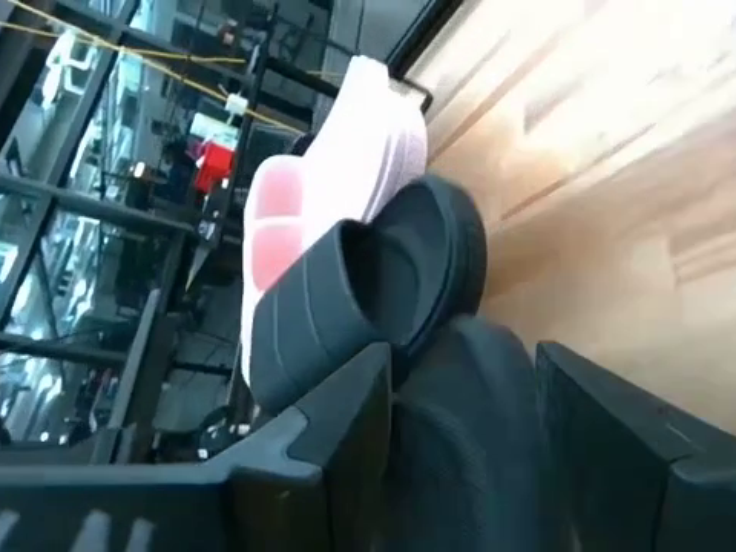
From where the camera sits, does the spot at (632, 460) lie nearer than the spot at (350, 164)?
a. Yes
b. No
a
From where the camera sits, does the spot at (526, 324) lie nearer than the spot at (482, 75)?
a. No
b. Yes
b
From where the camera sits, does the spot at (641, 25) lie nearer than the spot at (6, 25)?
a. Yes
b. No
a
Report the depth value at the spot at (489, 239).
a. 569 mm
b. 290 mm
b
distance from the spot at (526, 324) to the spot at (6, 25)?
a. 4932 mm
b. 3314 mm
a
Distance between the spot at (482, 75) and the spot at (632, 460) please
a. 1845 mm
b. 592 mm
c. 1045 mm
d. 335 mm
d
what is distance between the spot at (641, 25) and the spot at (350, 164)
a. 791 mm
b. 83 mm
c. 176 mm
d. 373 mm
c
